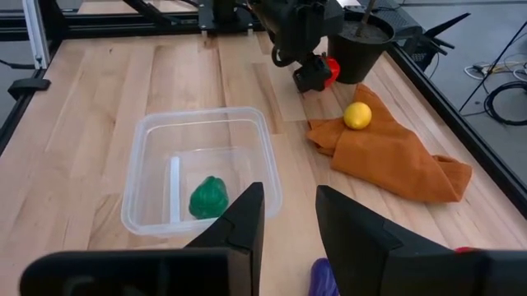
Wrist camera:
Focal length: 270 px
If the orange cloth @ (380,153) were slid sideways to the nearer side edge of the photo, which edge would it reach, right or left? Right.
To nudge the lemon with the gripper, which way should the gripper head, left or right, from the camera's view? Right.
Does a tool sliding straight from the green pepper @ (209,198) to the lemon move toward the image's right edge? Yes.
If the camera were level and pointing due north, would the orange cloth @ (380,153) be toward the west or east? East.
